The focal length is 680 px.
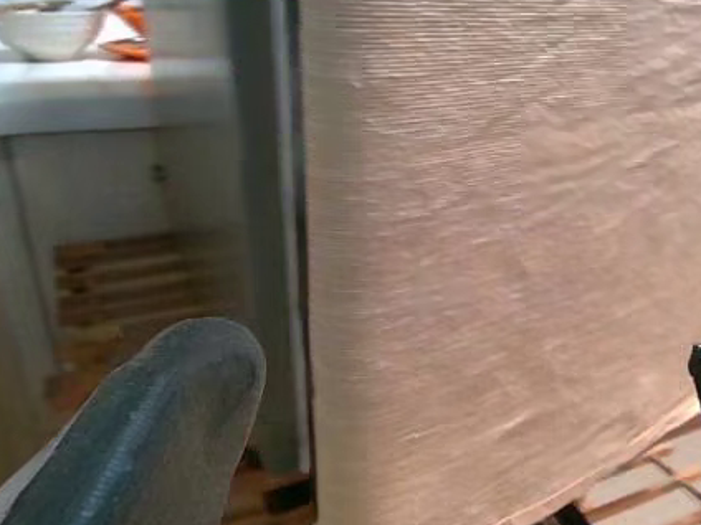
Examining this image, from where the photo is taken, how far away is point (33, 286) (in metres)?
0.839

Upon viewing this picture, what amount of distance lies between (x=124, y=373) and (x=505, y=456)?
34.7 cm

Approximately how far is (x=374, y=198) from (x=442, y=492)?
0.612ft

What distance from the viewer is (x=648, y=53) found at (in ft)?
1.026

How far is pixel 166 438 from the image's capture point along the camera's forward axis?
70 millimetres

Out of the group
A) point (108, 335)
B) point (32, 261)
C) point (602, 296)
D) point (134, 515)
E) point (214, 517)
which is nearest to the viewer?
point (134, 515)

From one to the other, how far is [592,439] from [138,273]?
0.554 meters

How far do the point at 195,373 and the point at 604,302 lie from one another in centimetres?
33.3

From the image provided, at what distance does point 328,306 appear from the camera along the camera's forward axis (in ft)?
1.006

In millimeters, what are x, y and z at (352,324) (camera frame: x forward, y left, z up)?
(314, -2, -29)

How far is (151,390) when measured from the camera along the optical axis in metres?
0.073

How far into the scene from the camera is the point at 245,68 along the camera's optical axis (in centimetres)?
27.8

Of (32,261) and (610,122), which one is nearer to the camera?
(610,122)

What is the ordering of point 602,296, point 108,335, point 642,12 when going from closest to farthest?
point 642,12
point 602,296
point 108,335

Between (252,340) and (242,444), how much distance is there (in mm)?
16

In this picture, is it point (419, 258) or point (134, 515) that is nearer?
point (134, 515)

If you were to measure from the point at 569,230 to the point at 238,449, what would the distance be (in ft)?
0.909

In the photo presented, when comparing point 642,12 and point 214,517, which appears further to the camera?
point 642,12

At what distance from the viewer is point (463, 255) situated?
1.051 feet

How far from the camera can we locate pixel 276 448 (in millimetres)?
364

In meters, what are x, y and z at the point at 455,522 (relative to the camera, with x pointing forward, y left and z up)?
(0.388, -0.063, -0.156)

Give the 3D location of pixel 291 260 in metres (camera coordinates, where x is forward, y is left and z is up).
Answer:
(0.301, 0.025, 0.001)

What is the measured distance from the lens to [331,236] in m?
0.294
